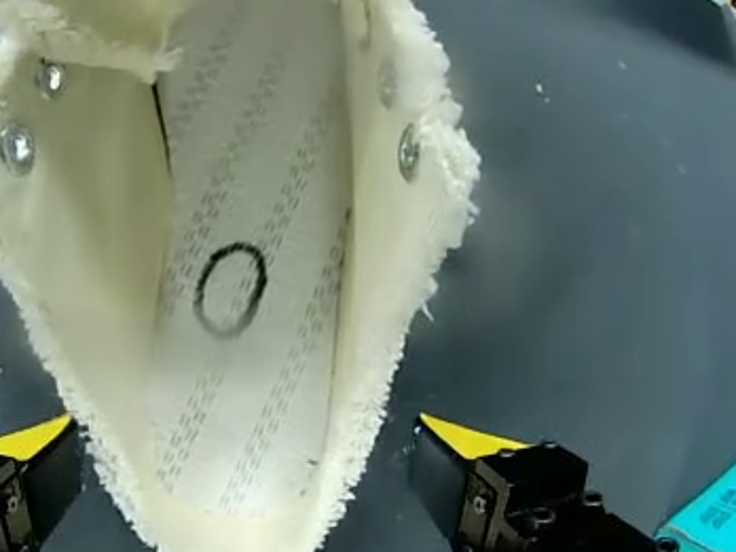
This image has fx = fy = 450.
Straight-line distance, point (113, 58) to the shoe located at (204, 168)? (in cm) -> 7 centimetres
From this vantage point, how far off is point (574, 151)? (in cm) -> 20 centimetres
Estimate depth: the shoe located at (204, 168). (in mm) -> 152 millimetres
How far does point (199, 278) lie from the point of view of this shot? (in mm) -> 145 millimetres
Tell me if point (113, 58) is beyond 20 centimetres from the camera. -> no
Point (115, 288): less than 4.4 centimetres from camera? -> no
